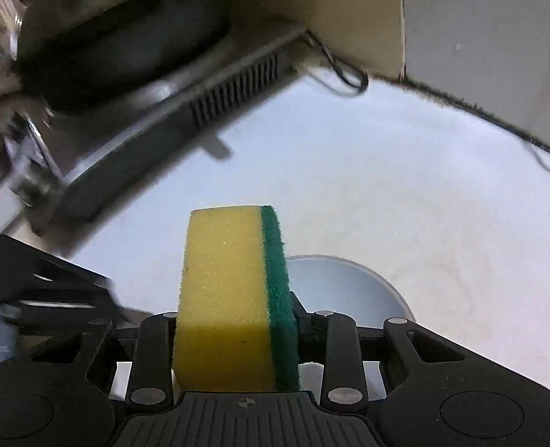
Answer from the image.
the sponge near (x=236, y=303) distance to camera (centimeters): 9
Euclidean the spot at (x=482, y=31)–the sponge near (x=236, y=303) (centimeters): 35
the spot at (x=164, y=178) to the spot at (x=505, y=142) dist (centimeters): 38
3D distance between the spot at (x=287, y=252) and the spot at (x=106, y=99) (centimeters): 24
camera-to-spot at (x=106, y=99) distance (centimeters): 30
